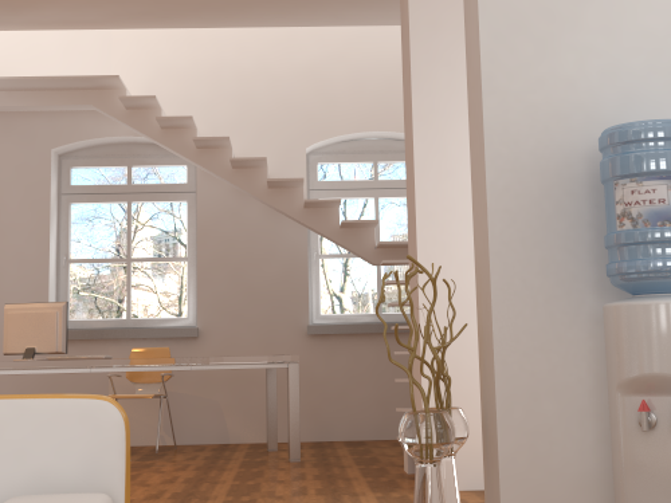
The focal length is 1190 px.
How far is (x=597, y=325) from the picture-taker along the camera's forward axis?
14.0 feet

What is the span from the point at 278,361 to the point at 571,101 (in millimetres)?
4672

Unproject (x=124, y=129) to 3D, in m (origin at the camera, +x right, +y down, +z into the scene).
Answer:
(-1.91, -1.11, 10.71)

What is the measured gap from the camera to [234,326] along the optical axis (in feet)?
34.8

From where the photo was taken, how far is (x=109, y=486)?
3.03m

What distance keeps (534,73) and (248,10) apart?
5.10 m

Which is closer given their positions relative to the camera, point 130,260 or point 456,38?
point 456,38

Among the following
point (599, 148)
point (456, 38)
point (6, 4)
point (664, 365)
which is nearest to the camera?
point (664, 365)

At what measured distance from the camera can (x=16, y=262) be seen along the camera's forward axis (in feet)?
34.7

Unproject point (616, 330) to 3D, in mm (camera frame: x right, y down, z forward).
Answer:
(919, 256, 3933)

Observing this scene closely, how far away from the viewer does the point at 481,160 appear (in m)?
4.39

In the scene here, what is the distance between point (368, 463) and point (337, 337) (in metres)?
2.37

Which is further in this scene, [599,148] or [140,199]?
[140,199]

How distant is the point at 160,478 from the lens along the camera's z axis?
302 inches

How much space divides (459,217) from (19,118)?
5.40m

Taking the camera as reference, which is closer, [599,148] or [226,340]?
[599,148]

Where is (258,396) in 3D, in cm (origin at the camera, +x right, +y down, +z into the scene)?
(-68, 126, 1055)

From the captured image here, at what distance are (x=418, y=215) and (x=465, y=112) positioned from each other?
0.66m

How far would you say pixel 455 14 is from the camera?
6858 millimetres

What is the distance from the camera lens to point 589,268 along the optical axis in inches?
169

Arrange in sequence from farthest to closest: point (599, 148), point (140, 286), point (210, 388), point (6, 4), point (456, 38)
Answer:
point (140, 286) > point (210, 388) > point (6, 4) > point (456, 38) > point (599, 148)

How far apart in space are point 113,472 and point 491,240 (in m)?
1.77

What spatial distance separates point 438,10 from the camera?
22.5 feet
